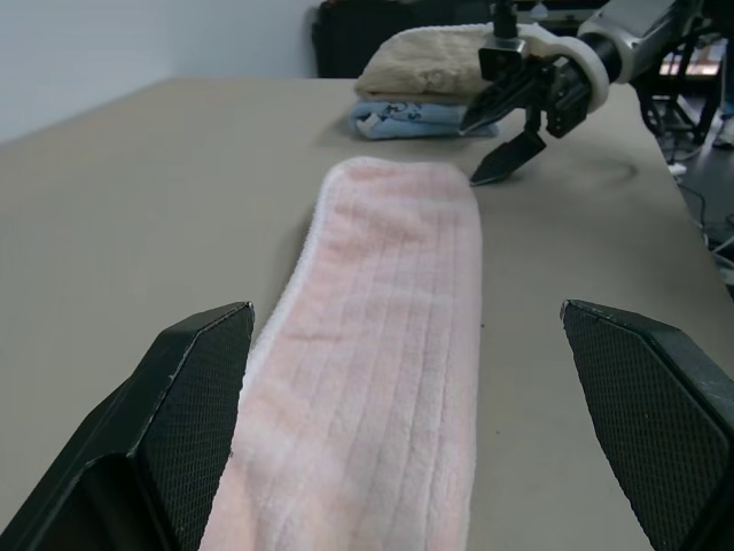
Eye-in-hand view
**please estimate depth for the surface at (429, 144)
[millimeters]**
Close to 491 millimeters.

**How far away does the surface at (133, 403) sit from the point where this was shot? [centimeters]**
It's roughly 6.3 centimeters from the lens.

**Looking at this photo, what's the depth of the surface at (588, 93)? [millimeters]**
It's about 356 millimeters away.

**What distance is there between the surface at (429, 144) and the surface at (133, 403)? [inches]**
Straight line: 18.5 inches.

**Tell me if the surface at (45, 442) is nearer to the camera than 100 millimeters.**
No.

